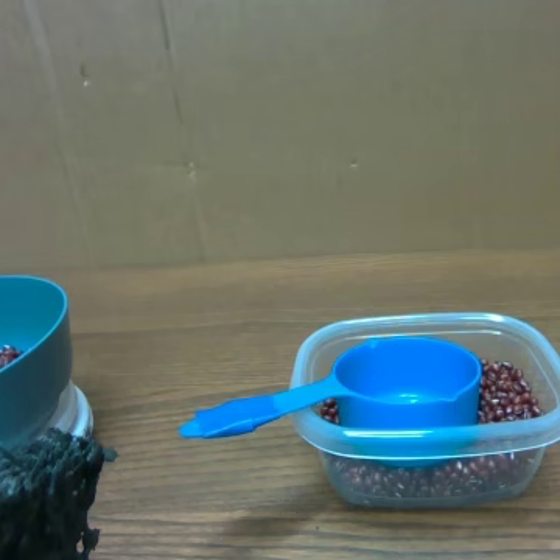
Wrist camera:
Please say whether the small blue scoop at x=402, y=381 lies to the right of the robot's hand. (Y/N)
Y.
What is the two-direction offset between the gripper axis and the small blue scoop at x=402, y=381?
37 mm to the right, 133 mm down.
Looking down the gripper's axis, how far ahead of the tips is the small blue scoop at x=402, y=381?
About 208 mm.
